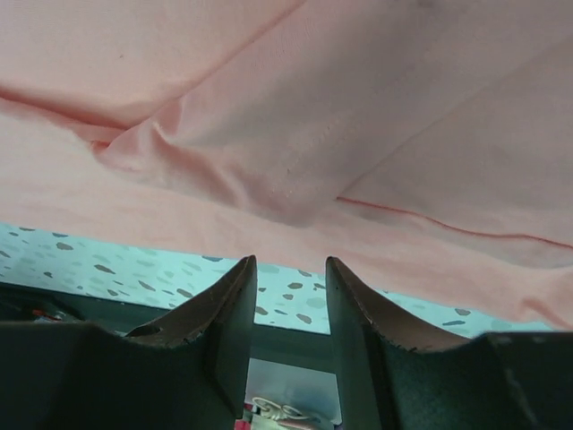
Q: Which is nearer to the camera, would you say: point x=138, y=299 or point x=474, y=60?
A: point x=474, y=60
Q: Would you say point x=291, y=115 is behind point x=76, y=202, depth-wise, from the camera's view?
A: nope
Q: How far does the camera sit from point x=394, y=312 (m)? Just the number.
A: 0.086
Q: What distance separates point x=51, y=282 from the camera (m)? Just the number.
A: 0.404
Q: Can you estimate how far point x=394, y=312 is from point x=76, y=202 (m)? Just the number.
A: 0.218
